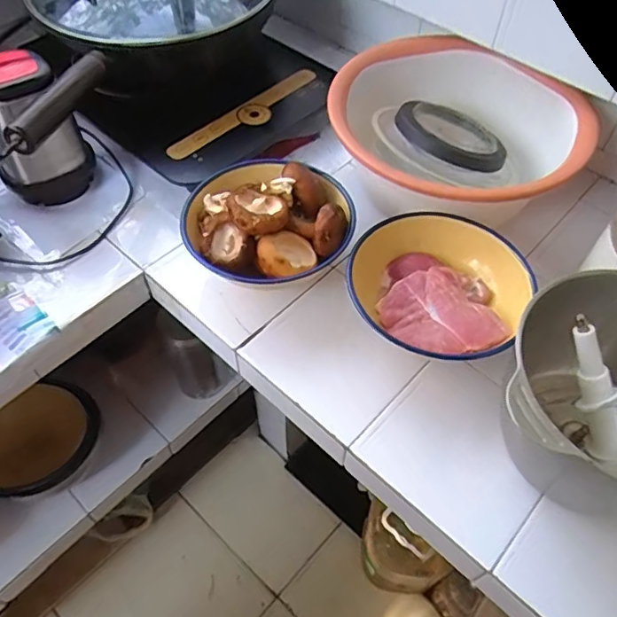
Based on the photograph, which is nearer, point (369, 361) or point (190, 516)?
point (369, 361)

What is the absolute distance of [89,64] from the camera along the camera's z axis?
0.588 metres

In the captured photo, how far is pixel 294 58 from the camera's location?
0.810m

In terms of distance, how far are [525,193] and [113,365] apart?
65.0 centimetres

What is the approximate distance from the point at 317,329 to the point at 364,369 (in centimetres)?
6.6

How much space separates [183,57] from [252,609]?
0.960 metres

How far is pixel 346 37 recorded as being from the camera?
85.2 cm

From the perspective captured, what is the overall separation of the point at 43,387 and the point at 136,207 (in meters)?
0.342

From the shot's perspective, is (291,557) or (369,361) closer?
(369,361)

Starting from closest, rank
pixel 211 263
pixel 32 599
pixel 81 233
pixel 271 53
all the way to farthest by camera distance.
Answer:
1. pixel 211 263
2. pixel 81 233
3. pixel 271 53
4. pixel 32 599

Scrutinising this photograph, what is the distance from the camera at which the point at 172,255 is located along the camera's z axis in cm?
62.8

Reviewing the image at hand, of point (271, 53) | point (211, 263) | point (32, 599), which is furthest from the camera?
point (32, 599)

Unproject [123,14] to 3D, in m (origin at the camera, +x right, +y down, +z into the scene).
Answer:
(-0.265, -0.421, 0.780)

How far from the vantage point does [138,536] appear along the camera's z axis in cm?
107.7

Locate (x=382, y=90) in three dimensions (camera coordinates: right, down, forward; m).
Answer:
(0.090, -0.266, 0.664)

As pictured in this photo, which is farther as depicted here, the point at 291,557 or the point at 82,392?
the point at 291,557

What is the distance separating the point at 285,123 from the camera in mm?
707

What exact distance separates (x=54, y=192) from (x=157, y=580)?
2.558ft

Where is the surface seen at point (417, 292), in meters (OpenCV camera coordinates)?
(0.106, -0.015, 0.532)

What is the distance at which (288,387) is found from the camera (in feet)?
1.894

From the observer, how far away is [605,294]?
1.537 ft

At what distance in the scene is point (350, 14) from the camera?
32.62 inches

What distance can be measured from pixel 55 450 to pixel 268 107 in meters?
0.590
